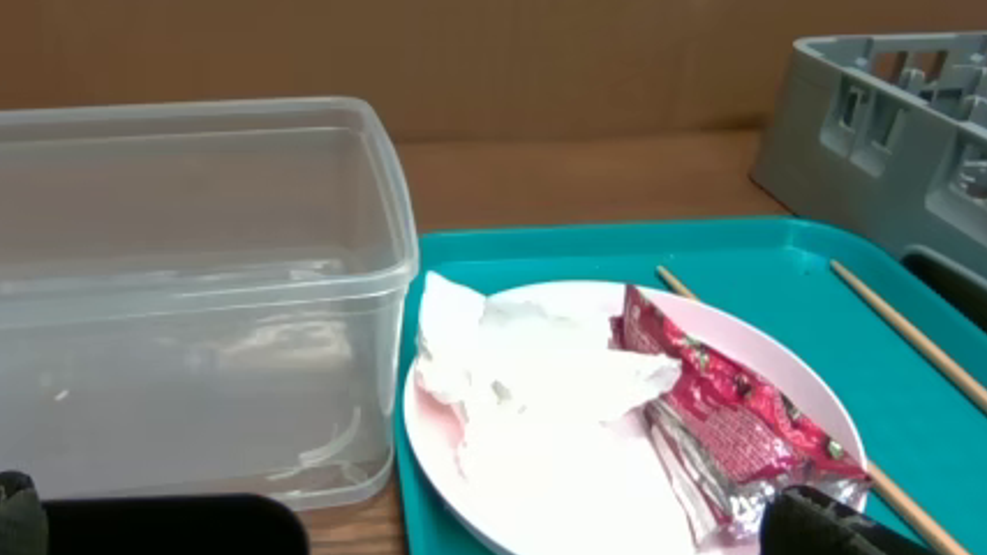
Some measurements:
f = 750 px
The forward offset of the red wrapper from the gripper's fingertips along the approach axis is 6 in.
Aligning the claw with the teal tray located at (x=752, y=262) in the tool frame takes 8 in right and 5 in down.
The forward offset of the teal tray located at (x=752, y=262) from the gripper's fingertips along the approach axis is 13 in.
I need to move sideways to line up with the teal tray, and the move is 8 in right.
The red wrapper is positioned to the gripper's right.
